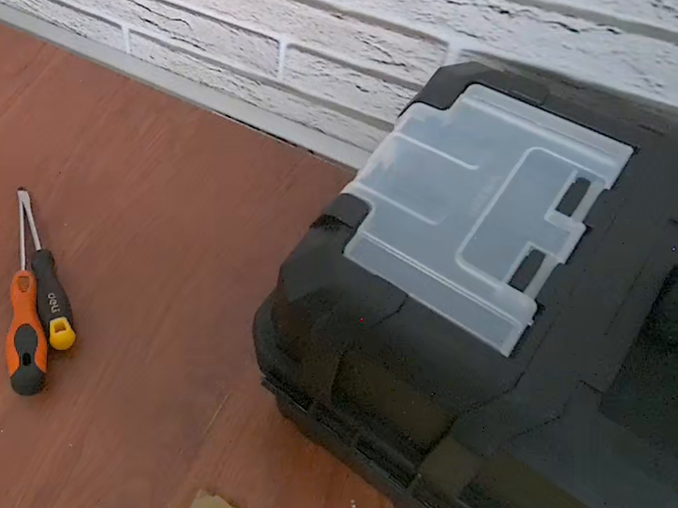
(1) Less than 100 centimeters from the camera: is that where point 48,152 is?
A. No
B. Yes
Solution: B
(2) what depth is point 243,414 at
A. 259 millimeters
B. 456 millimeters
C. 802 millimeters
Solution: B
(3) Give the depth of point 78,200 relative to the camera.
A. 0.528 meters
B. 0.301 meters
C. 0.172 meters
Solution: A
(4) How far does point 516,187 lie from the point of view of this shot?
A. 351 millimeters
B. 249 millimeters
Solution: A
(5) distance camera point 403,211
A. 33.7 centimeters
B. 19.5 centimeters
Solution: A
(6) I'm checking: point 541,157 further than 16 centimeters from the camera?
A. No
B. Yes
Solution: B
